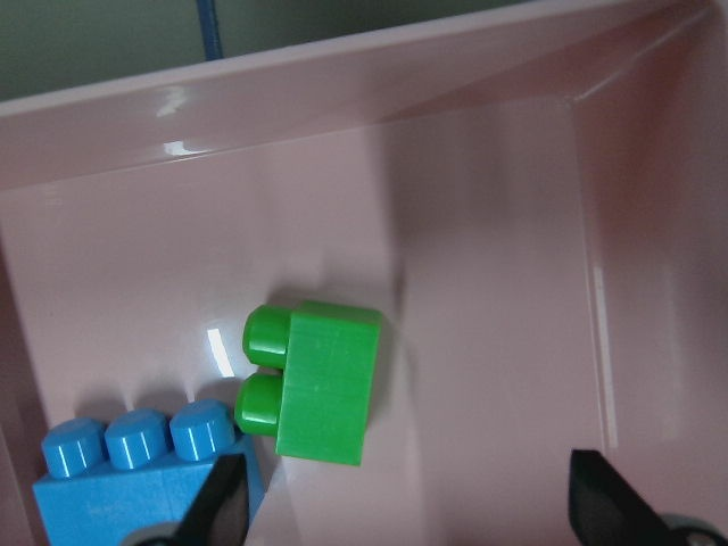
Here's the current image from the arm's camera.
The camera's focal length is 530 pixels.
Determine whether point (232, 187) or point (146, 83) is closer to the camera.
point (146, 83)
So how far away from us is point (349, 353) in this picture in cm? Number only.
21.6
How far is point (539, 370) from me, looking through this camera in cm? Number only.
24.6
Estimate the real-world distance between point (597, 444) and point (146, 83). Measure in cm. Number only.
24.1
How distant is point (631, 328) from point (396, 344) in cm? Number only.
10.0
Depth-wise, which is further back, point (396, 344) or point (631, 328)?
point (396, 344)
